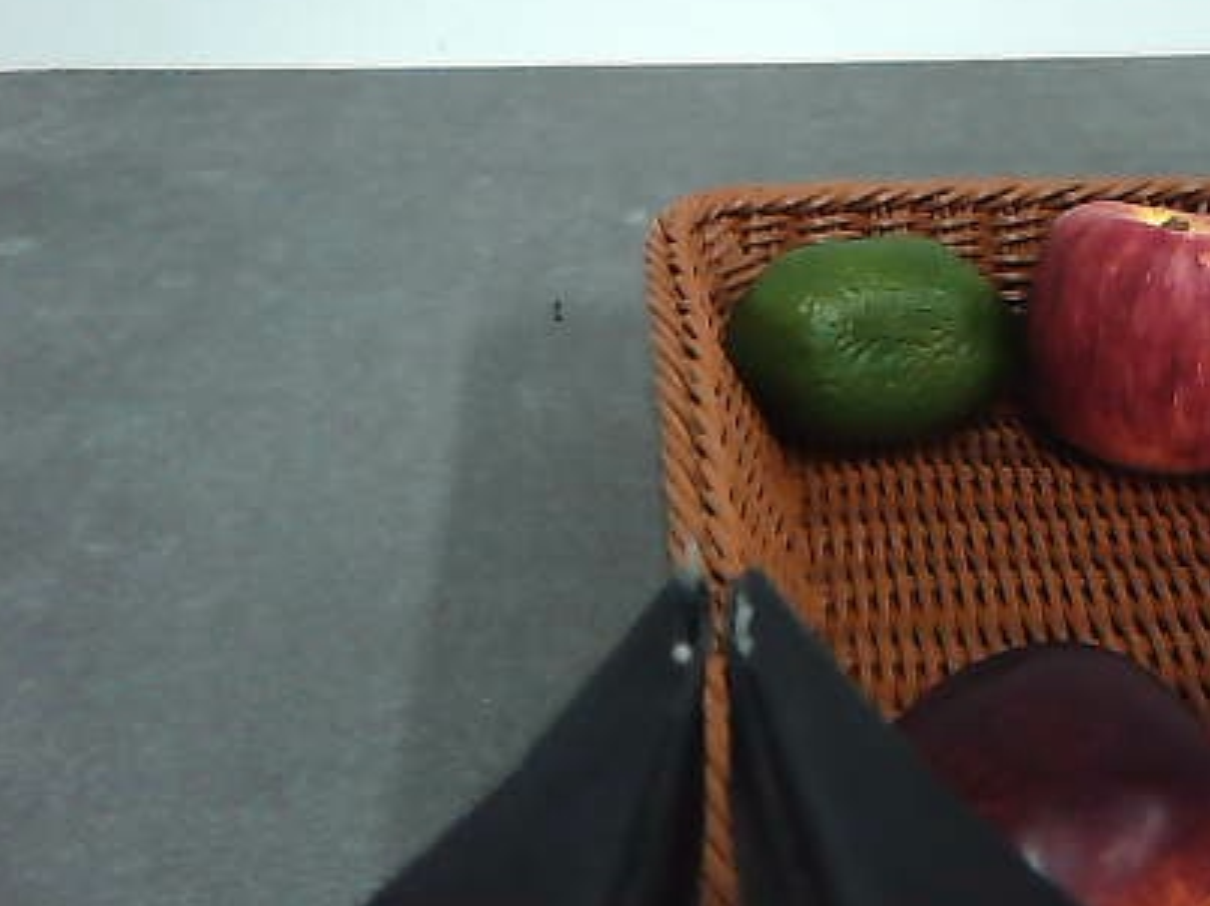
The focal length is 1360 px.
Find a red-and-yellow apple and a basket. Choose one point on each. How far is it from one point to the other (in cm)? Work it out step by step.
Red-and-yellow apple: at (1166, 313), depth ≈ 34.0 cm
Basket: at (974, 544), depth ≈ 34.7 cm
Offset in the image plane ≈ 7.5 cm
Depth offset = 34.7 - 34.0 = 0.7 cm
Straight-line distance = √(offset in the image plane² + depth offset²) = √(7.5² + 0.7²) = 7.5 cm
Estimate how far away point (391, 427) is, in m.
0.41
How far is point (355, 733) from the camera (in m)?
0.30
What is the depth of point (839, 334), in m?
0.36
